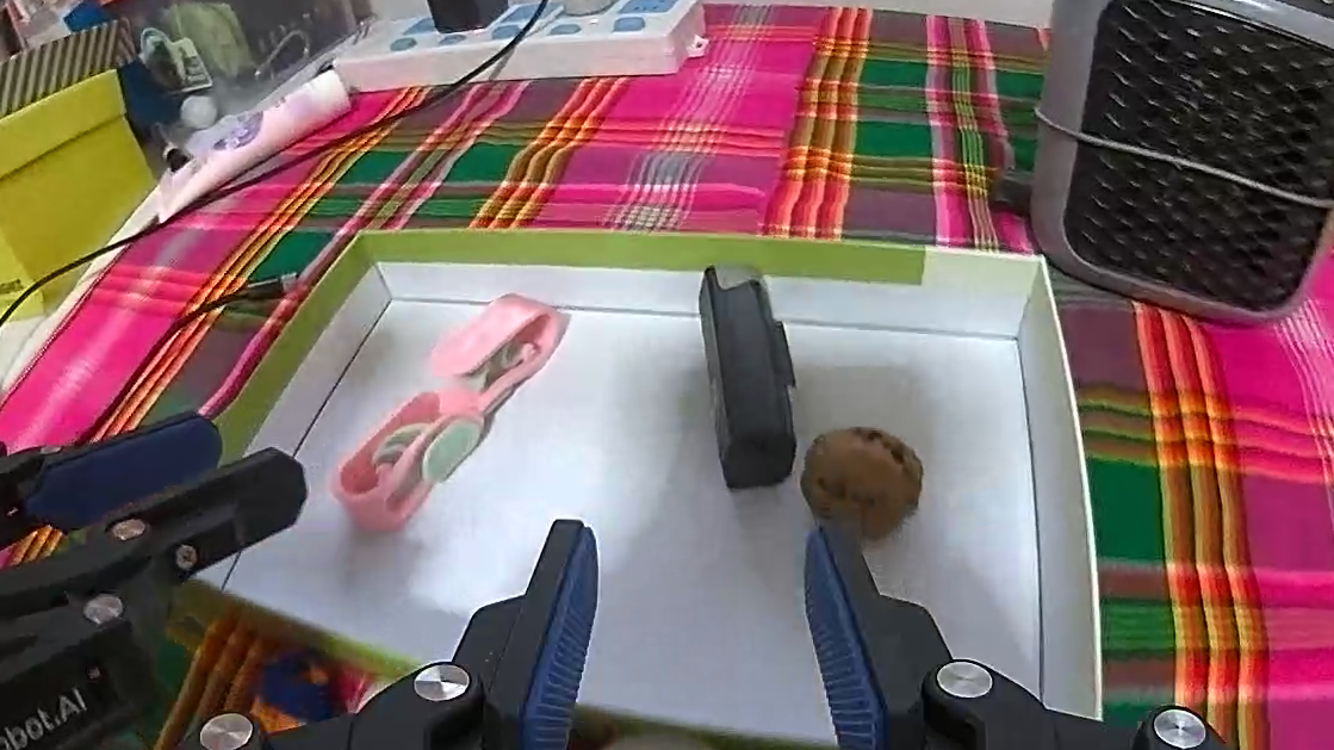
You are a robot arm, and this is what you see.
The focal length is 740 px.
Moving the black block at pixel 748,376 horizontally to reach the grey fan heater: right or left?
right
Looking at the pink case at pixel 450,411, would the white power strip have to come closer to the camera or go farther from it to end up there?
closer
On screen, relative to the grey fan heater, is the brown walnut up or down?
down
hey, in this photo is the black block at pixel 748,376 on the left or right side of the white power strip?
right
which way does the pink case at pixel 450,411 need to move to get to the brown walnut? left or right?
right
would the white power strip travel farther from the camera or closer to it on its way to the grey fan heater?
closer
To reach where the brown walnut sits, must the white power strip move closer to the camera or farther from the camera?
closer
